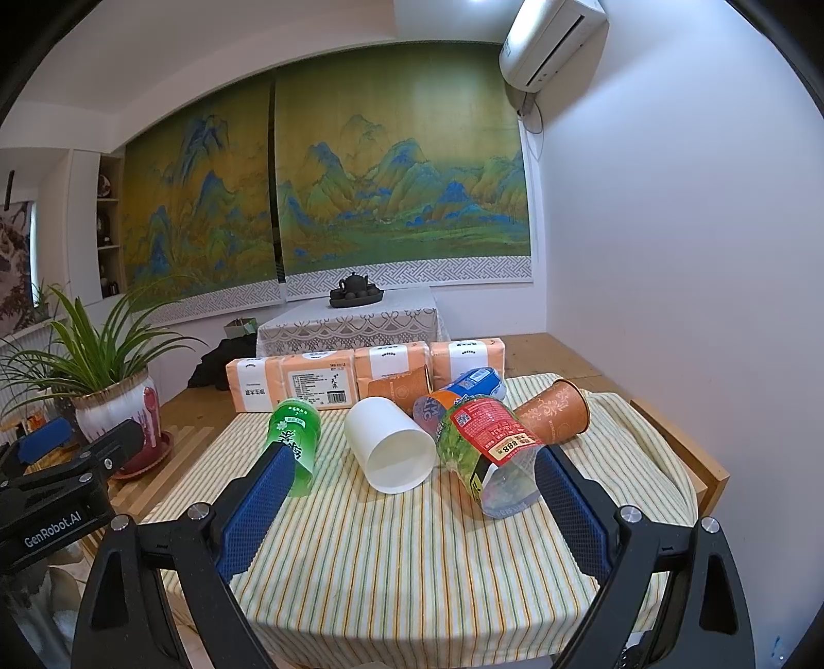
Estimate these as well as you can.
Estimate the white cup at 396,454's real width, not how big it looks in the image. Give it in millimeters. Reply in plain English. A grasp on the white cup at 396,454 requires a jaw opening of about 68 mm.
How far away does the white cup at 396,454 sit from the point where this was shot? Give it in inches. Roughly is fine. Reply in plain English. From where the picture was taken, the white cup at 396,454 is about 12 in away.
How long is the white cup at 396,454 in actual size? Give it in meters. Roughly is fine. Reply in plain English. In real life, the white cup at 396,454 is about 0.11 m long.
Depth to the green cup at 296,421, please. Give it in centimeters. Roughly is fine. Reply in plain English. The distance from the camera to the green cup at 296,421 is 34 cm.
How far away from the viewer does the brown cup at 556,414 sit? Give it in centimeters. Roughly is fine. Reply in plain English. In this image, the depth of the brown cup at 556,414 is roughly 32 cm.
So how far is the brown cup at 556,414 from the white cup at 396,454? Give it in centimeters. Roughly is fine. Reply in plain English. Going straight from the brown cup at 556,414 to the white cup at 396,454 covers 18 cm.
